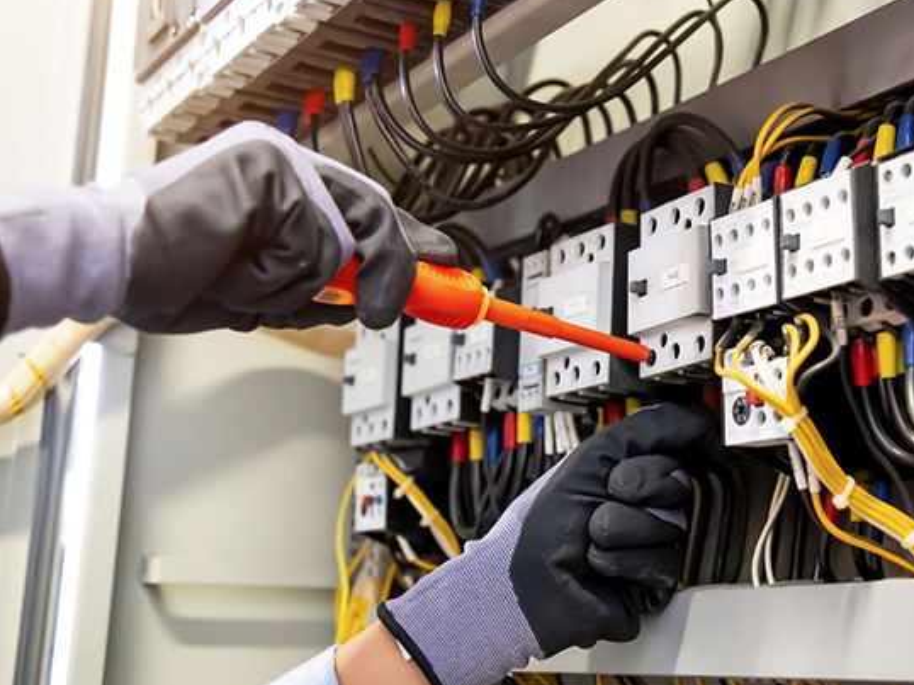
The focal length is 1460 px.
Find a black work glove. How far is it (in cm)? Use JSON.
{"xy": [211, 242], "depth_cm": 62.1}
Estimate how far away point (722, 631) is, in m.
0.758
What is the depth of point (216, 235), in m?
0.621
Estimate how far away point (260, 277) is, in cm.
65.0
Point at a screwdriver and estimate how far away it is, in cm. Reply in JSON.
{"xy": [476, 306], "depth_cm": 70.9}
